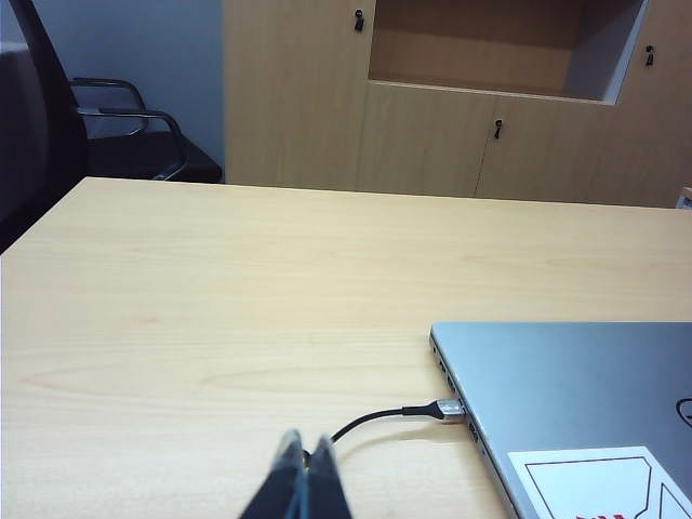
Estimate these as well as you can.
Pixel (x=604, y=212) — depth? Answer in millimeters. 779 mm
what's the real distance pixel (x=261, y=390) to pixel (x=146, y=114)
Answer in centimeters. 162.7 cm
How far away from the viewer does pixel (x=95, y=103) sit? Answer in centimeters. 211.0 cm
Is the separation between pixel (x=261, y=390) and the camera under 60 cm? yes
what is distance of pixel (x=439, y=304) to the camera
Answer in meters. 0.467 m
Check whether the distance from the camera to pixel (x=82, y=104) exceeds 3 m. no
